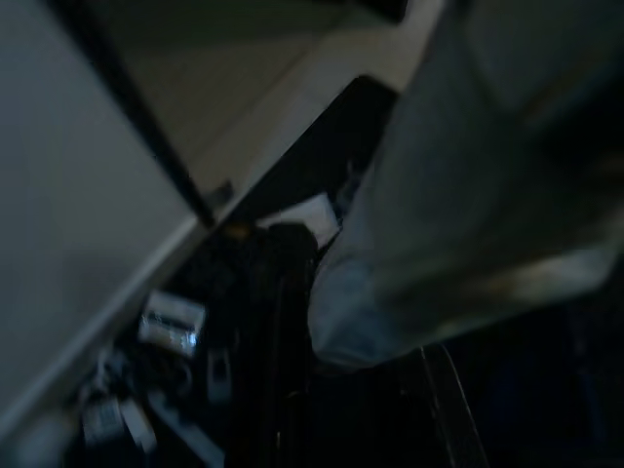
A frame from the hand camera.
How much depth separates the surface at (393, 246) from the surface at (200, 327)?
About 27.7 in
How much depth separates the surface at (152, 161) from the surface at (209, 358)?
About 3.8 in
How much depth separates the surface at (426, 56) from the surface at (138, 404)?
About 25.9 in
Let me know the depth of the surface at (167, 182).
About 27.2 in
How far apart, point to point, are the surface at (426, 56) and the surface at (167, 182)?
About 27.9 in
